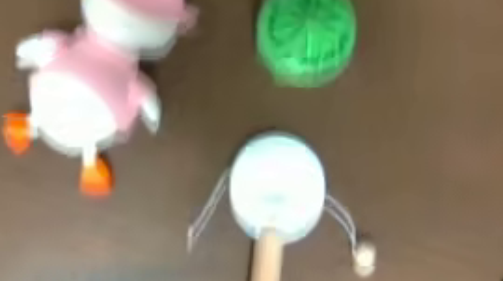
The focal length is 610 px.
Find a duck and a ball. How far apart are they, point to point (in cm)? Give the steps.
Duck: at (97, 77), depth: about 28.5 cm
Ball: at (308, 25), depth: about 30.6 cm
Gap across the image: about 10.6 cm
Depth gap = 30.6 - 28.5 = 2.1 cm
Total distance = sqrt(gap across the image^2 + depth gap^2) = sqrt(10.6^2 + 2.1^2) = 10.8 cm
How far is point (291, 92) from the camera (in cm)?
33.3
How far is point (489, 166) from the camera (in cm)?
33.1
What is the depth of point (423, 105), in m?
0.335
